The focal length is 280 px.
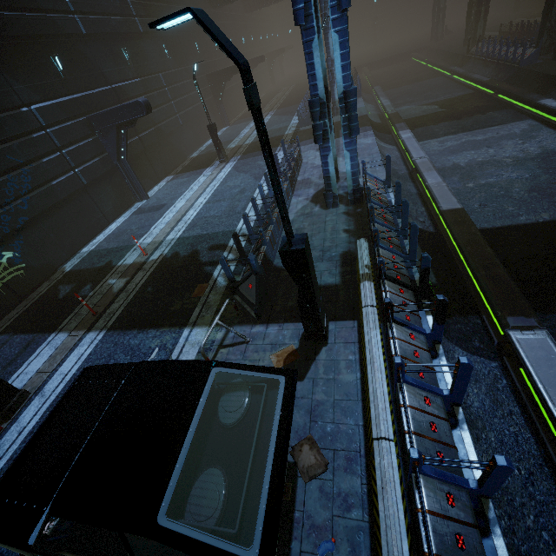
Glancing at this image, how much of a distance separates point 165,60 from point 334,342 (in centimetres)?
2671

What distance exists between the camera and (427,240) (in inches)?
361

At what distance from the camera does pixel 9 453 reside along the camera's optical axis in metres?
6.05

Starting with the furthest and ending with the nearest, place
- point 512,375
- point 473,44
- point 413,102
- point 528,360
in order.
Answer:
point 473,44 > point 413,102 > point 512,375 > point 528,360

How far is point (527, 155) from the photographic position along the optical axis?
12.0m

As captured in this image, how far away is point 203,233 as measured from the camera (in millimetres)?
11859

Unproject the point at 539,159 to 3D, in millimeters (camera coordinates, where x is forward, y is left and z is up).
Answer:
(11539, -10836, 4922)

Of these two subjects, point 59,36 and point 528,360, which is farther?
point 59,36

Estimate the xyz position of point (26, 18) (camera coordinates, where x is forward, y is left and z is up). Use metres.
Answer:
(12.36, 11.18, 11.53)

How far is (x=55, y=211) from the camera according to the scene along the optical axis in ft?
42.8

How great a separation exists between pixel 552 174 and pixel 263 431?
1406 cm

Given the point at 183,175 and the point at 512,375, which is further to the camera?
the point at 183,175

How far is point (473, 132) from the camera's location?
50.3 ft

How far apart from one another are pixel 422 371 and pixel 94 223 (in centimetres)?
1671

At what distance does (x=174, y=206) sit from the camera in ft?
50.6

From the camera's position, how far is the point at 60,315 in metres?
9.78

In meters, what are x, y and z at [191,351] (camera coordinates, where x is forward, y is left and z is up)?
(6.93, 2.15, -1.83)

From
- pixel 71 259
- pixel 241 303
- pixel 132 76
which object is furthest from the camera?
pixel 132 76

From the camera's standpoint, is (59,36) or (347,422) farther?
(59,36)

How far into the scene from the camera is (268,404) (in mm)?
3400

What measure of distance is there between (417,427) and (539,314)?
509cm

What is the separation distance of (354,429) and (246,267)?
18.2ft

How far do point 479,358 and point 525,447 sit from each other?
170 centimetres
